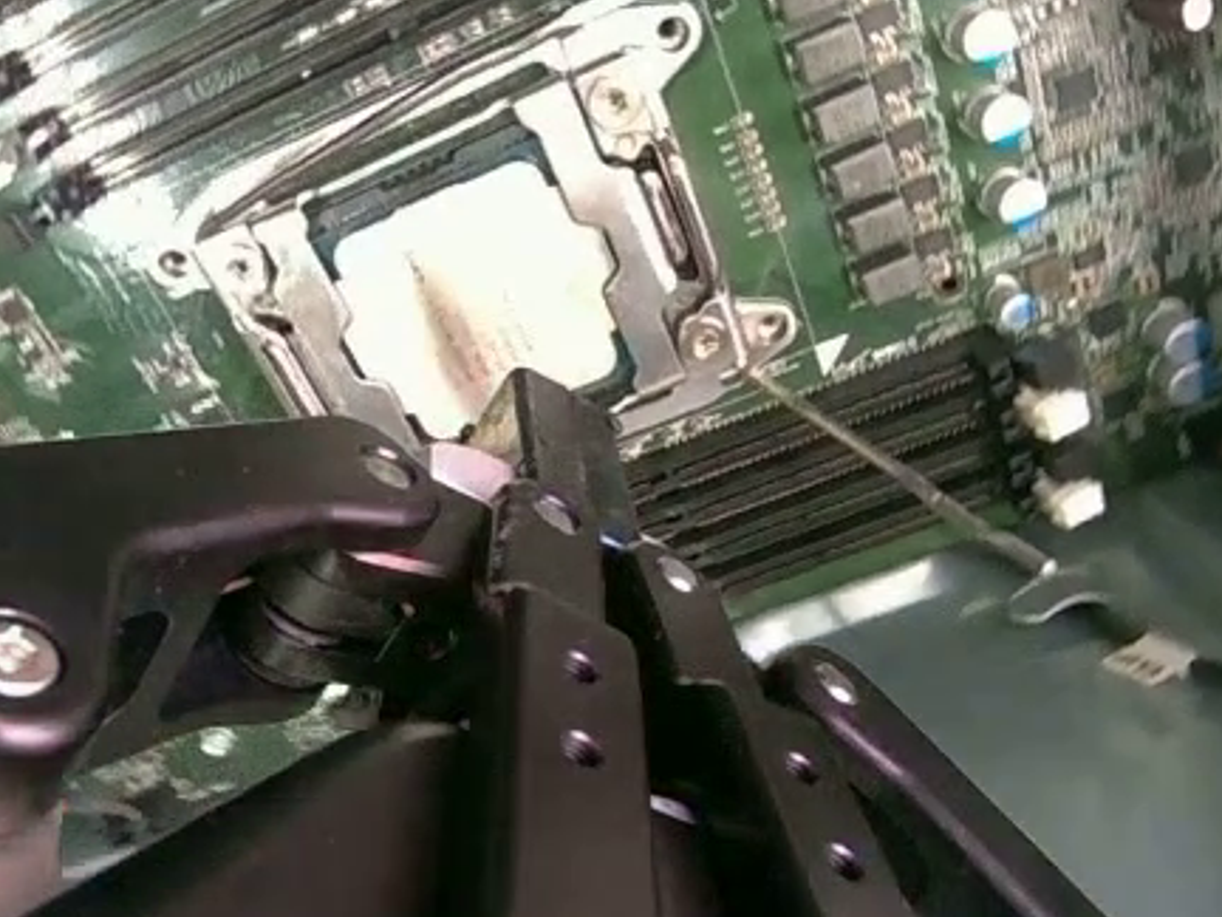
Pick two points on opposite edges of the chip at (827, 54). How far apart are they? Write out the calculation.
True size: about 1.0 cm
Opposite edges: (799, 69), (860, 39)
Size in the image = sqrt((860 - 799)^2 + (69 - 39)^2) = 68 px
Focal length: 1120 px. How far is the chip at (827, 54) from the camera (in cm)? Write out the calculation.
Depth = focal length * true size / size in the image = 1120 * 1.0 / 68 = 16.5 cm
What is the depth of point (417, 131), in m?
0.189
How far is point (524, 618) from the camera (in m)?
0.096
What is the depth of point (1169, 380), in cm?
20.8
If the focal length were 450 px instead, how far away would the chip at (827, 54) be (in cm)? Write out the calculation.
Depth = focal length * true size / size in the image = 450 * 1.0 / 68 = 6.6 cm
